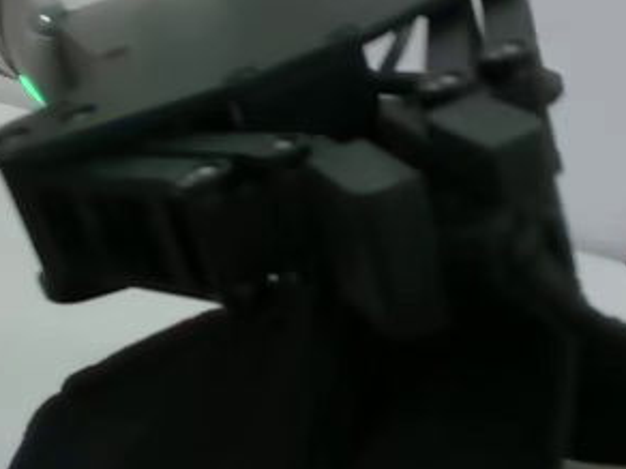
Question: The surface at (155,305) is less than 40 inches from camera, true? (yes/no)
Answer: yes

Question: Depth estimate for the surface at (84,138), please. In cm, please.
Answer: 17.4 centimetres

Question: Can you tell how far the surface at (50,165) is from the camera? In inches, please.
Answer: 6.9 inches

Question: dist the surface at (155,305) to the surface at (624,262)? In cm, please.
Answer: 36.6 centimetres

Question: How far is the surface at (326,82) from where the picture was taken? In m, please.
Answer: 0.181 metres

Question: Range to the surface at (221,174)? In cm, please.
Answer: 15.8 centimetres

